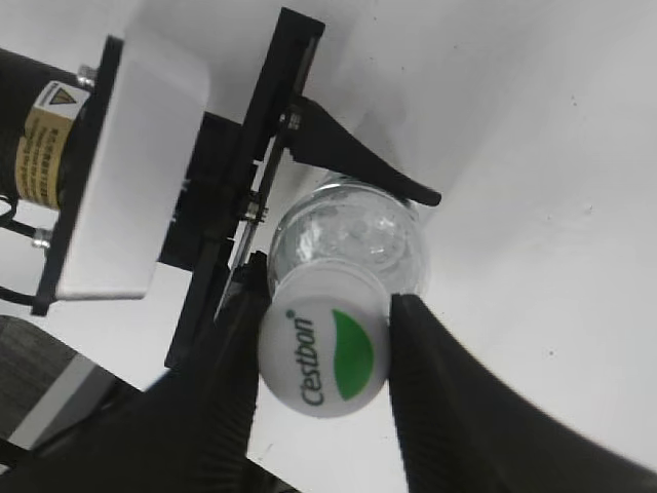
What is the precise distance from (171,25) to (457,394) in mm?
262

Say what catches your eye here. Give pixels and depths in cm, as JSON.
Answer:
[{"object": "cap", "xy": [325, 350], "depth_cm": 11.1}]

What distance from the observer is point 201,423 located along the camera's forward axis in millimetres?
72

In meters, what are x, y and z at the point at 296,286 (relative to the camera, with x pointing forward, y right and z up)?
(0.114, -0.008, -0.013)

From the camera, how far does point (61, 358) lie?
1113mm

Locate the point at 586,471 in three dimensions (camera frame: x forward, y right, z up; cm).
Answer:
(5.8, 2.9, -2.8)

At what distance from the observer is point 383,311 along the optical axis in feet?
0.377

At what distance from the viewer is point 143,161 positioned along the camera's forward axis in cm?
12.4

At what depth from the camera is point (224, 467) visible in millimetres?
86

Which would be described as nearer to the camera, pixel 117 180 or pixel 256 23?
pixel 117 180

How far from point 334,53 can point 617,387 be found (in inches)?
9.50

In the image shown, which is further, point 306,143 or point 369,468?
point 369,468

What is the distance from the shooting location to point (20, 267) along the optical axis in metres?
0.310

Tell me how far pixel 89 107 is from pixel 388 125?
0.580ft

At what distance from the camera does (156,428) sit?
0.227 feet

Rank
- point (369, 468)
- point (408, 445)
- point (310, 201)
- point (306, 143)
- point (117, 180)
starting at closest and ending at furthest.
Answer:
point (408, 445) → point (117, 180) → point (310, 201) → point (306, 143) → point (369, 468)

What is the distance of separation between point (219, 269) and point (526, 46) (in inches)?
7.32

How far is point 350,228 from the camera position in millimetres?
171
